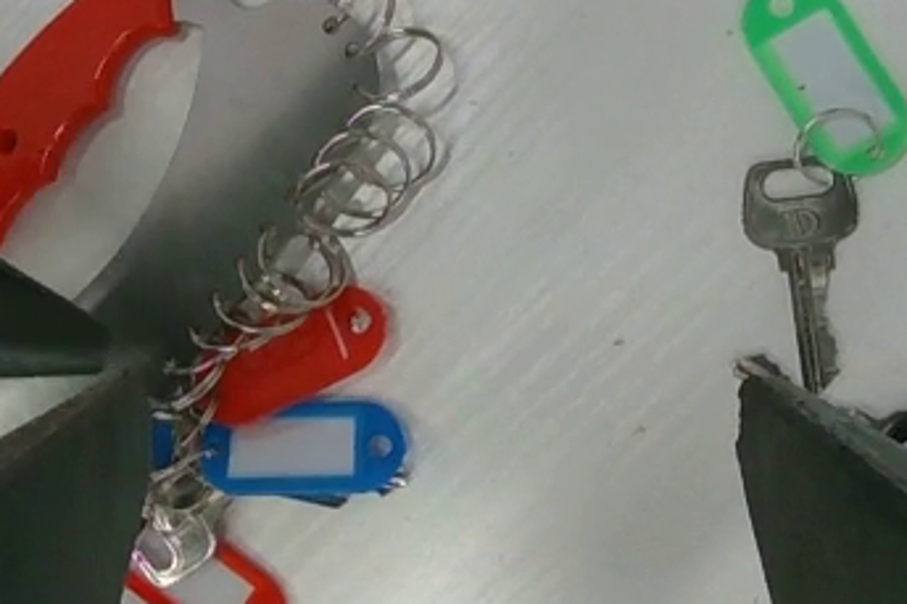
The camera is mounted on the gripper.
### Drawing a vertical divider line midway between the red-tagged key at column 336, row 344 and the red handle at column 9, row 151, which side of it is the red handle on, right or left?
Left

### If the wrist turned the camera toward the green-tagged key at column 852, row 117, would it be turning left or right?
Right

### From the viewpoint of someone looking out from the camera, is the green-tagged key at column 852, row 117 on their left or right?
Right

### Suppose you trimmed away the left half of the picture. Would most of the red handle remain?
No

